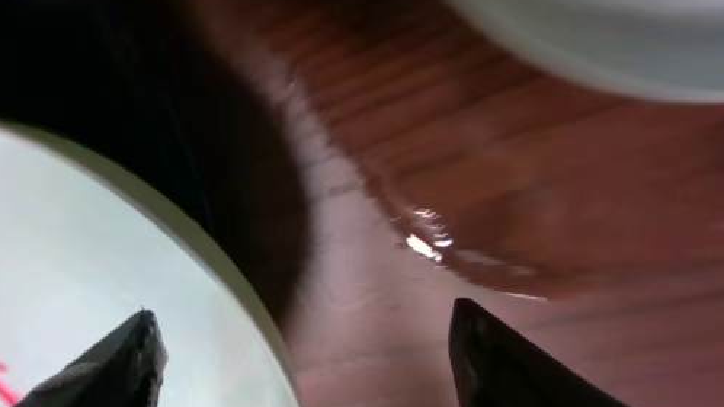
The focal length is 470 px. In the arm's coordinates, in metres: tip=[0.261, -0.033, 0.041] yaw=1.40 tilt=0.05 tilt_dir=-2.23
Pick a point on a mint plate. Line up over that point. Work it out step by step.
Mint plate: at (5, 246)
Where the gripper would land: (301, 214)
Error right in the image ~ -0.096 m
Error up in the image ~ -0.014 m
Image right, in the arm's axes = (cos(yaw), sin(yaw)) = (cos(1.40), sin(1.40)) = (0.170, 0.985)
Image up, in the arm's axes = (-sin(yaw), cos(yaw)) = (-0.985, 0.170)
Move = error right * image right + error up * image up = -0.096 * (0.170, 0.985) + (-0.014) * (-0.985, 0.170) = (-0.003, -0.097) m
Goal = tip + move = (0.261, -0.033) + (-0.003, -0.097) = (0.258, -0.130) m
Distance to move = sqrt((-0.003)**2 + (-0.097)**2) = 0.097 m
Lined up to begin with (within 0.02 m)? 0.097 >= 0.02, so no
